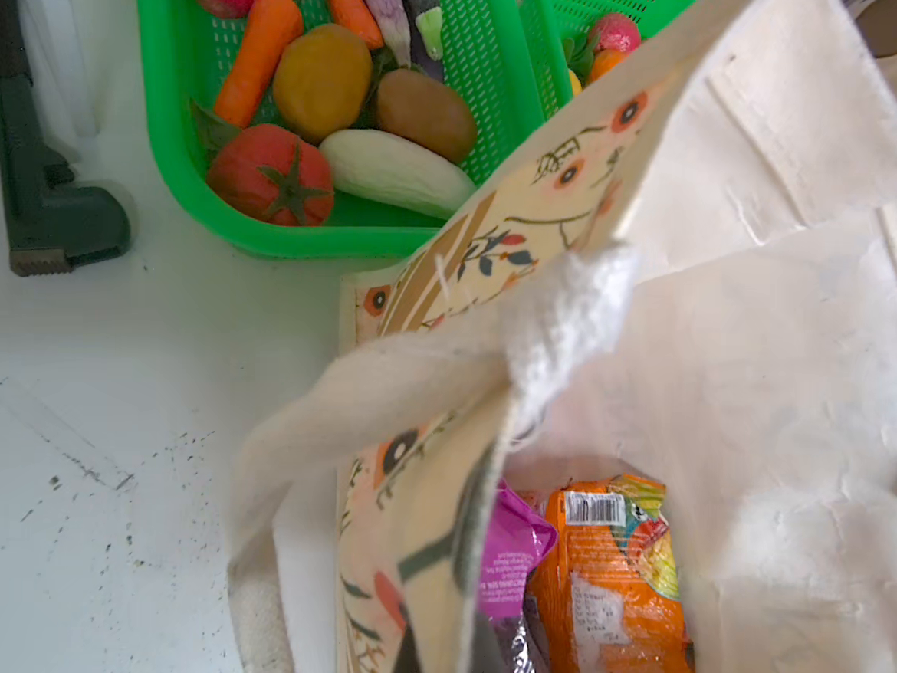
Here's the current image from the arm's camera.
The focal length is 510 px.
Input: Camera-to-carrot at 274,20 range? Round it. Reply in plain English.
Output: I'd estimate 0.37 m.
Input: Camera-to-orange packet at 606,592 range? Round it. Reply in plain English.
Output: I'd estimate 0.28 m.
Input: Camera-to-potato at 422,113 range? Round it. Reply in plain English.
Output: I'd estimate 0.39 m.
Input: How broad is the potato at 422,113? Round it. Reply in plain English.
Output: Around 0.05 m, I'd say.
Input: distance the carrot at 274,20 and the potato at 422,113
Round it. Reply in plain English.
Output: Just about 0.12 m.
